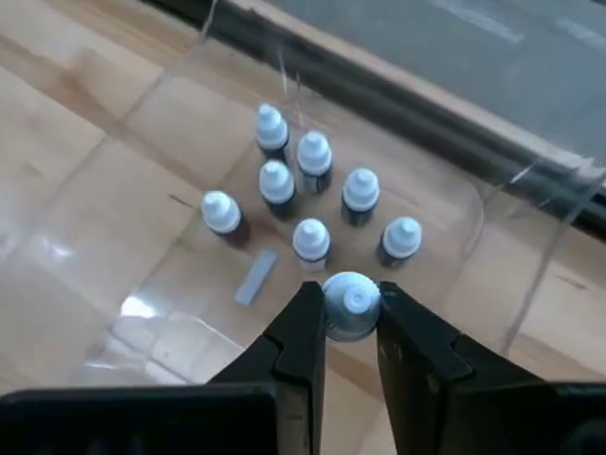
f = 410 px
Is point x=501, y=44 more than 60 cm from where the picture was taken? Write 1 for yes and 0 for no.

0

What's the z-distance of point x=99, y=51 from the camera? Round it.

about 28 cm

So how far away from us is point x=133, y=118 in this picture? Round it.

about 26 cm

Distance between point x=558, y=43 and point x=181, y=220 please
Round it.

about 27 cm

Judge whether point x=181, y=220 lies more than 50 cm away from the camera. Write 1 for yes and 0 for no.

0

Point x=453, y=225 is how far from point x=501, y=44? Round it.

about 13 cm

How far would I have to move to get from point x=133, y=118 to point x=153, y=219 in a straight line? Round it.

about 7 cm

